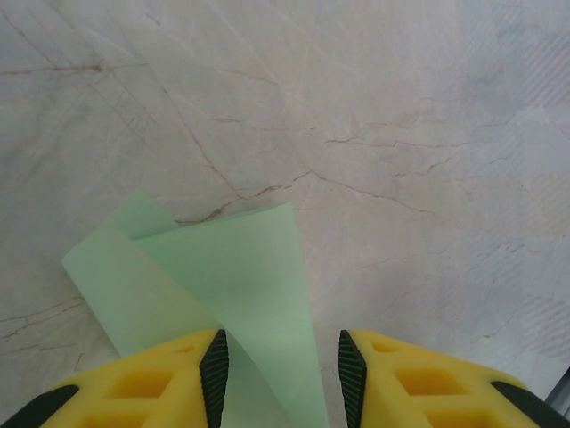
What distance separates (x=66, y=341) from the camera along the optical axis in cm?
9.3

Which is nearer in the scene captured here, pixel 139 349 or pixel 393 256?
pixel 139 349

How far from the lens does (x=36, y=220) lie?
8.8cm

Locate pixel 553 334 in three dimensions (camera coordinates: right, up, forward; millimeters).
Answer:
(286, -125, 362)

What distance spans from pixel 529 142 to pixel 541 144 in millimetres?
29

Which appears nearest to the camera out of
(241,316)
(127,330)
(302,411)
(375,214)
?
(127,330)

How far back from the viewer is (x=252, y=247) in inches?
4.95

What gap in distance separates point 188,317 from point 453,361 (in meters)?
0.078

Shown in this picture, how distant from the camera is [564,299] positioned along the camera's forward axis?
14.96 inches

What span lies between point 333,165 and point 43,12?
10.9cm

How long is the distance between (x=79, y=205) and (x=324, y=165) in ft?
0.306

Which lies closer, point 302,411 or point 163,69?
point 163,69

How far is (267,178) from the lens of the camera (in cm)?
13.1

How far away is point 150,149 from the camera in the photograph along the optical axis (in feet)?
0.342

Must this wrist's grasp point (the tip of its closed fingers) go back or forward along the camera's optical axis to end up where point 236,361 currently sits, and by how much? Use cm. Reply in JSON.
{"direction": "forward", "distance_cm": 3.2}

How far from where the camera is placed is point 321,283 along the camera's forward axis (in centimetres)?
15.1

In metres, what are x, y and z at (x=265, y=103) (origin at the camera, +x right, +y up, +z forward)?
(-0.005, 0.041, 0.129)

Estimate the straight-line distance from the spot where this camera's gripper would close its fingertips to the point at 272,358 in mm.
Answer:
46

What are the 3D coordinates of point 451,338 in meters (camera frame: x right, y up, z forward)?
(0.112, -0.080, 0.225)

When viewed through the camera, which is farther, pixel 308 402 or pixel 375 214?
pixel 375 214

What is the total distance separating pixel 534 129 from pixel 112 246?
0.349m

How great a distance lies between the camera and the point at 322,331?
0.500 ft

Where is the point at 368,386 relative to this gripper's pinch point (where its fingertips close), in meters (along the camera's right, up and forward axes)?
(0.016, 0.002, -0.026)

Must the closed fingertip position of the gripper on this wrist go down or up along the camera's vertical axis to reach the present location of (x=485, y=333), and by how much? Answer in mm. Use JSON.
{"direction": "down", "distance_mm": 52}

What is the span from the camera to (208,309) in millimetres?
117

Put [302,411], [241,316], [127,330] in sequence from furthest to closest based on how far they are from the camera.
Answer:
[302,411], [241,316], [127,330]
